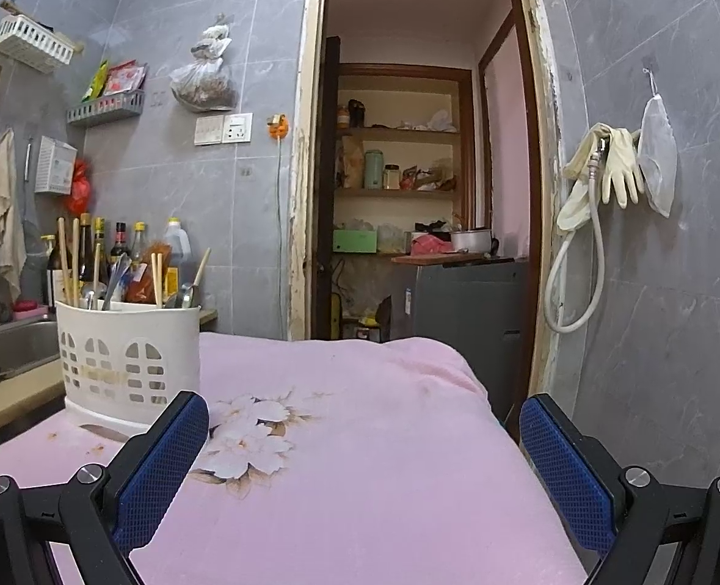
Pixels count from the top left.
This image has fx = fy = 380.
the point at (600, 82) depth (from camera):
789 millimetres
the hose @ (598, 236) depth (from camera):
801 millimetres
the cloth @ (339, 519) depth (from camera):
227 millimetres
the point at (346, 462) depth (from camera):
303 millimetres
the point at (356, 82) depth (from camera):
2178 millimetres
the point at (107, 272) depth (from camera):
907 millimetres
